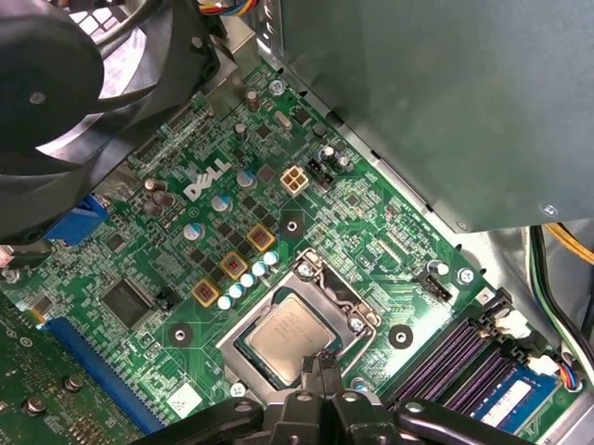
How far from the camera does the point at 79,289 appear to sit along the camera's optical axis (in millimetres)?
178

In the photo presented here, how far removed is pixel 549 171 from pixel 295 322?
0.384 feet

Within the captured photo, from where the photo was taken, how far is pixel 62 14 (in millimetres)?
81

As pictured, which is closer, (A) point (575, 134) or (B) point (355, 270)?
(A) point (575, 134)

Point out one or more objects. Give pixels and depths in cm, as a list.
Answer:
- black fan (64,102): 9.2 cm
- grey metal box (445,102): 11.5 cm
- green board (366,231): 18.2 cm
- cpu (287,336): 17.1 cm

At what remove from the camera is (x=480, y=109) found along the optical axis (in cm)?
10.5

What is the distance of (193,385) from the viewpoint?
0.573 feet

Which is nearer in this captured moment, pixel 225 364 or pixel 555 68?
pixel 555 68

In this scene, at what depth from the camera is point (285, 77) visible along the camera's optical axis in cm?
19.4

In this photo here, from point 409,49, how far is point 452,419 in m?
0.11

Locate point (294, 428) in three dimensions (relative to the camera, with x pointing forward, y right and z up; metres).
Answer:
(0.090, -0.001, -0.050)

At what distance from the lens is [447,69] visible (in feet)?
0.34

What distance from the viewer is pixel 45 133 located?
9.6 centimetres

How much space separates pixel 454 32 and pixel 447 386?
151mm

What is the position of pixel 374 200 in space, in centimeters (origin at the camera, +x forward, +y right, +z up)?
(18.3, 3.8, 1.3)

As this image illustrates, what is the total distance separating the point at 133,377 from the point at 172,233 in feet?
0.23

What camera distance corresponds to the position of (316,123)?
0.608ft
